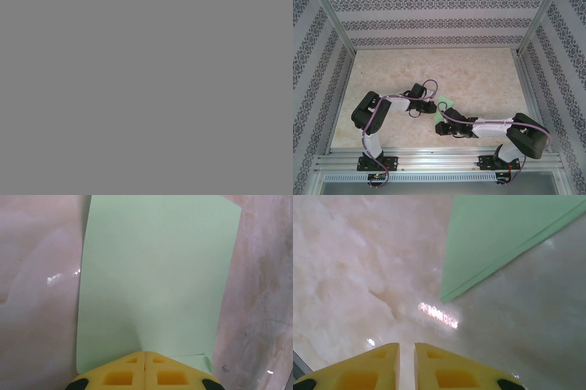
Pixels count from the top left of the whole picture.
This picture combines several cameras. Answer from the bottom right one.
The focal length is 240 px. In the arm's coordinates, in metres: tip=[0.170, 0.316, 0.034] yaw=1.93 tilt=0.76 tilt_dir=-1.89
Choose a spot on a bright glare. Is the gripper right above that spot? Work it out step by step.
Bright glare: at (440, 315)
Where the gripper would land: (440, 337)
Gap right in the image ≈ 0.000 m
Gap up in the image ≈ 0.011 m
Image right, in the arm's axes = (cos(yaw), sin(yaw)) = (cos(1.93), sin(1.93)) = (-0.352, 0.936)
Image up, in the arm's axes = (-sin(yaw), cos(yaw)) = (-0.936, -0.352)
Move = gap right · image right + gap up · image up = 0.000 · (-0.352, 0.936) + 0.011 · (-0.936, -0.352) = (-0.010, -0.004) m
Target = tip + move = (0.170, 0.316) + (-0.010, -0.004) = (0.160, 0.312) m
Length of the move = √((-0.010)² + (-0.004)²) = 0.011 m
Lined up (within 0.02 m)? 0.011 < 0.02, so yes
